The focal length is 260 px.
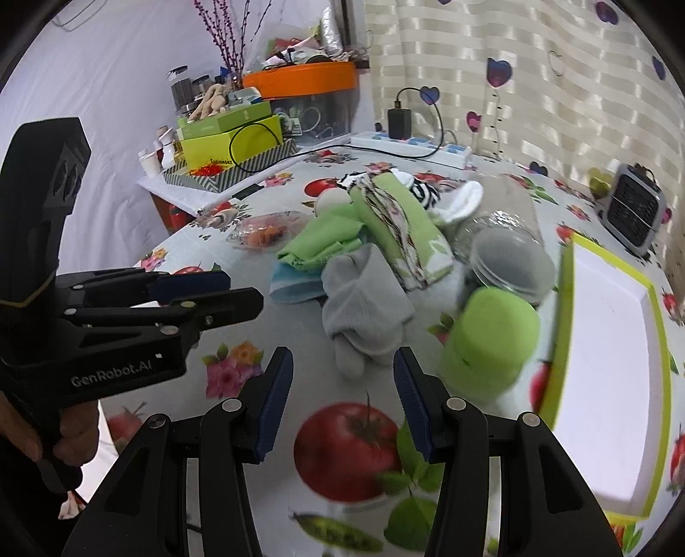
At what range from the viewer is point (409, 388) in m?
0.09

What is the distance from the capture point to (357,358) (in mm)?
161

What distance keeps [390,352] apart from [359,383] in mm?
29

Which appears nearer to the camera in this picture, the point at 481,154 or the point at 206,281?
the point at 206,281

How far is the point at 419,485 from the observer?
0.384ft

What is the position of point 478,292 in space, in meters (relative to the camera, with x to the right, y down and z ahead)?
(0.079, 0.003, 0.137)

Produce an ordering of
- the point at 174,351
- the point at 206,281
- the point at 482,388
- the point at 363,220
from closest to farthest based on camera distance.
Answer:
1. the point at 174,351
2. the point at 482,388
3. the point at 206,281
4. the point at 363,220

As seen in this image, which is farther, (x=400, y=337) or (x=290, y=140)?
(x=290, y=140)

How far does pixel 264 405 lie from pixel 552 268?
19.8 cm

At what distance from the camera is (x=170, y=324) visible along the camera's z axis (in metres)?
0.10

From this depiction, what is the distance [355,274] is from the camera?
0.593 ft

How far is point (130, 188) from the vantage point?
0.75 meters

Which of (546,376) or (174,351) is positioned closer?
(174,351)

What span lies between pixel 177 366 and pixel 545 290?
0.20 meters

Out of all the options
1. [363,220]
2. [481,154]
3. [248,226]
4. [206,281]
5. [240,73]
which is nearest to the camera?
[206,281]

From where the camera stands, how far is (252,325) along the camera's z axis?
8.40 inches

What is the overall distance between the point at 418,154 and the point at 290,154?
0.28 meters

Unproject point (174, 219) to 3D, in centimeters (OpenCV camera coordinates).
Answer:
(-64.3, -26.4, 84.7)

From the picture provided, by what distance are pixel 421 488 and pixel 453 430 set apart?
0.289 feet

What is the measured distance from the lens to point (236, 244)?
0.29 m

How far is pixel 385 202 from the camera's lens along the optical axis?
21.0cm

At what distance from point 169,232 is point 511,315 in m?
1.20

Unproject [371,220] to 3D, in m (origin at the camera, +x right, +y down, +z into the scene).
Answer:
(0.026, -0.057, 0.218)
